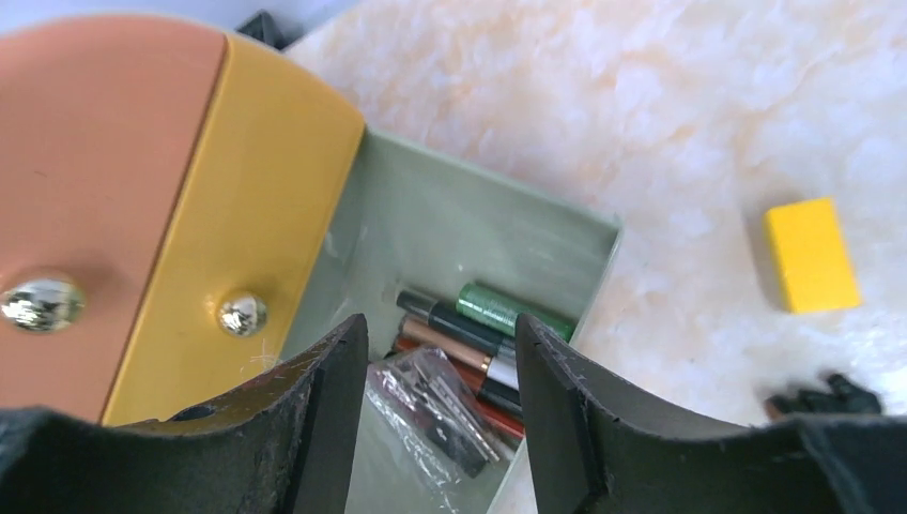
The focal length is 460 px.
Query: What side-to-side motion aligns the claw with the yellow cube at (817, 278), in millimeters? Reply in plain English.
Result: In the left-right direction, the yellow cube at (817, 278) is displaced from the claw by 166 millimeters to the right.
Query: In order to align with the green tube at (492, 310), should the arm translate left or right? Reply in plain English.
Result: To bring the tool in line with the green tube at (492, 310), nudge it right.
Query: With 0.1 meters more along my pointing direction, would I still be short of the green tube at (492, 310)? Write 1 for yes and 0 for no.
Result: 0
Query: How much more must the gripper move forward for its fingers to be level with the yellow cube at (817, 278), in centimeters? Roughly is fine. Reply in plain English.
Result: The fingertips would draw even with the yellow cube at (817, 278) after a forward move of 4 centimeters.
